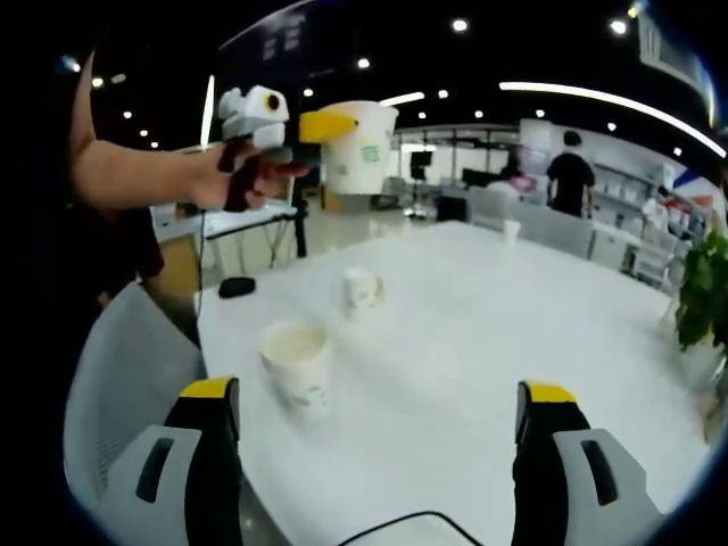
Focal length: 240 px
**Question:** Given the surface at (381,120) and the surface at (218,206), return the one closer to the camera. Answer in JSON.
**Answer:** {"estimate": "surface at (381,120)"}

**Question:** Give the depth of the surface at (265,114) relative to the camera. I need it in mm. Answer in JSON.
**Answer:** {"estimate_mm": 223}

**Question:** Based on this photo, what's the distance between the surface at (344,176) and the surface at (184,237), in mm? Answer in JSON.
**Answer:** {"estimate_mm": 1776}

**Question:** From the camera, how far is the surface at (344,176), in mm? Answer in JSON.
**Answer:** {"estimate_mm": 209}

**Question:** Verify: the surface at (526,132) has smaller depth from the camera than the surface at (184,237). Answer in JSON.
**Answer:** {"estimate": false}

**Question:** Work out how far the surface at (325,130) is from the camera's viewpoint. I need it in mm. Answer in JSON.
**Answer:** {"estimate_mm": 181}

**Question:** Measure how far the surface at (526,132) and the surface at (325,130) are from each other. I need it in mm. Answer in JSON.
**Answer:** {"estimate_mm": 6109}

